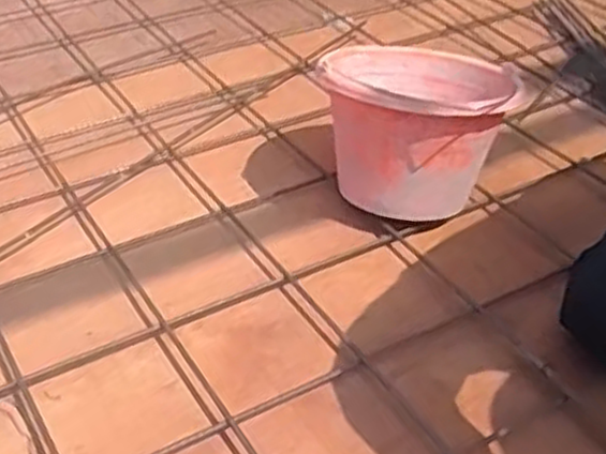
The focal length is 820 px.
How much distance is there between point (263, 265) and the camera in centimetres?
98.3

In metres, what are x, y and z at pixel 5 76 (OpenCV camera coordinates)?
(-0.497, -0.252, 1.372)

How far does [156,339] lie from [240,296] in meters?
0.112

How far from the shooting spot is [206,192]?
109.3cm

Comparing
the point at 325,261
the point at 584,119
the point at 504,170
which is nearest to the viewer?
the point at 325,261

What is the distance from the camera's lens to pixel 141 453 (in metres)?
0.773

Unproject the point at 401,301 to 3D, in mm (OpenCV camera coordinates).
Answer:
(112, 85, 938)

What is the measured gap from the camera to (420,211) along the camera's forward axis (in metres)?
1.016

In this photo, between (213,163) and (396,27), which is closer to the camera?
(213,163)

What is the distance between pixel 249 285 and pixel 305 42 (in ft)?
2.332

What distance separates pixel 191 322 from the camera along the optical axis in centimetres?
90.7

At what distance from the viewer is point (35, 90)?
131.8 centimetres

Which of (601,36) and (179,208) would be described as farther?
(601,36)

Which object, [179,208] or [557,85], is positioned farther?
[557,85]

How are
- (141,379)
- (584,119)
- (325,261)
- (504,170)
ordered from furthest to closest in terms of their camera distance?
(584,119), (504,170), (325,261), (141,379)

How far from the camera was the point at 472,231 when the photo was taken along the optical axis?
1.064m

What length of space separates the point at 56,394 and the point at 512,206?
630mm

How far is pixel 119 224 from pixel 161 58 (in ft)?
1.609

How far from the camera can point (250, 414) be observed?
0.794 m

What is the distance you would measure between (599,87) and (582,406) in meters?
0.734

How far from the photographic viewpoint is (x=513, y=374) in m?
0.845

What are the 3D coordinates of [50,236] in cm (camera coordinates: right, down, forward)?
(-31.2, 1.1, 101.6)

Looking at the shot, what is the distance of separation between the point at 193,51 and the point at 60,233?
560 mm
